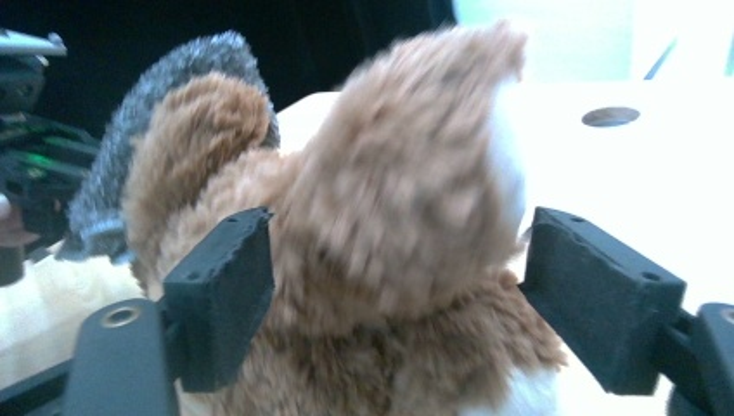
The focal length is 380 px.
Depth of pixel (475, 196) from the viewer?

8.3 centimetres

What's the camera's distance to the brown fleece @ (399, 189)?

8.6 centimetres

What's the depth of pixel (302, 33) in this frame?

135.0 centimetres

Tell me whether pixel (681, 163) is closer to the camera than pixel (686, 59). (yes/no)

yes

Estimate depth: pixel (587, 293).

7.4 centimetres

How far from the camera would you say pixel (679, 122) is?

32.3 centimetres

